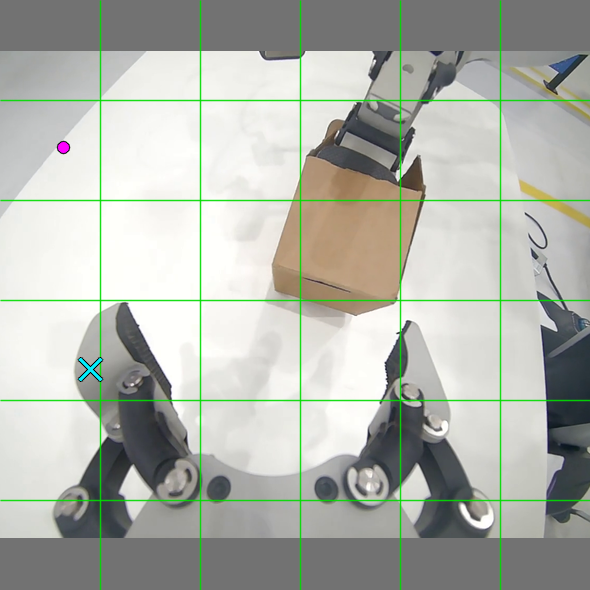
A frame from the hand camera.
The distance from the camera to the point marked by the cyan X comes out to 2.7 inches.
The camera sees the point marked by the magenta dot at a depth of 9.1 inches.
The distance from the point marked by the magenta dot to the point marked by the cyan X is 11.5 inches.
